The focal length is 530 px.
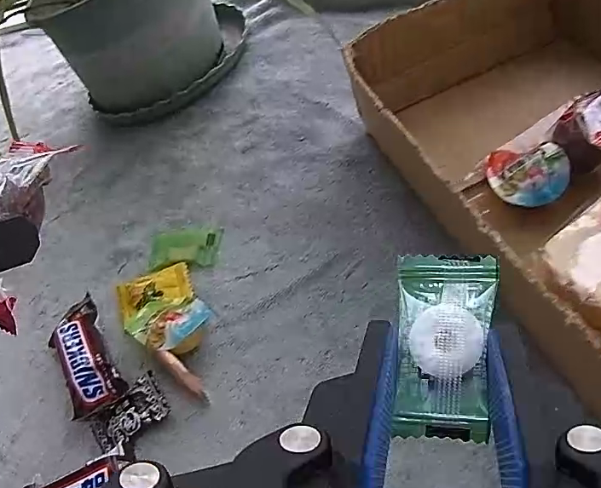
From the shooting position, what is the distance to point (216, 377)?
25.5 centimetres

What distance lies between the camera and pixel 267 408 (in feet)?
0.779

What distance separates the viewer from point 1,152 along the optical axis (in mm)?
462

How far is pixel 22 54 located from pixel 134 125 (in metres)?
0.347

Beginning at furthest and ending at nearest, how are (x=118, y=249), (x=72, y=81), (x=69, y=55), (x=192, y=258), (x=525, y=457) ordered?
1. (x=72, y=81)
2. (x=69, y=55)
3. (x=118, y=249)
4. (x=192, y=258)
5. (x=525, y=457)

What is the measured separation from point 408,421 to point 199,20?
34.8cm

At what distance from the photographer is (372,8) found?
15.79 inches

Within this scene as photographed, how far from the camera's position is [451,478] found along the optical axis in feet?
0.633

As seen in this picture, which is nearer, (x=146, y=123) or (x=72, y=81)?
(x=146, y=123)

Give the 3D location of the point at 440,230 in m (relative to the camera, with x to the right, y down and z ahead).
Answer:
(0.071, -0.007, 0.261)

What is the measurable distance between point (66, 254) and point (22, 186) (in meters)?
0.162

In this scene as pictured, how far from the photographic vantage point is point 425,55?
29.3 centimetres

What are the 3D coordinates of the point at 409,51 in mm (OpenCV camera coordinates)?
(61, -113, 288)

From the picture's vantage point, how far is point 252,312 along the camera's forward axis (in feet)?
0.885

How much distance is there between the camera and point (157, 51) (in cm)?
35.9

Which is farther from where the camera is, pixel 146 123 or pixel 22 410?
pixel 146 123

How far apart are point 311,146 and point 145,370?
16.7 cm

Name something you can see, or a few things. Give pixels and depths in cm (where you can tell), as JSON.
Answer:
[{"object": "cardboard box", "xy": [416, 120]}, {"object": "small round snack", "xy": [528, 175], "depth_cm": 23.4}, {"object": "green candy packet", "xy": [443, 341], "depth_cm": 12.1}]
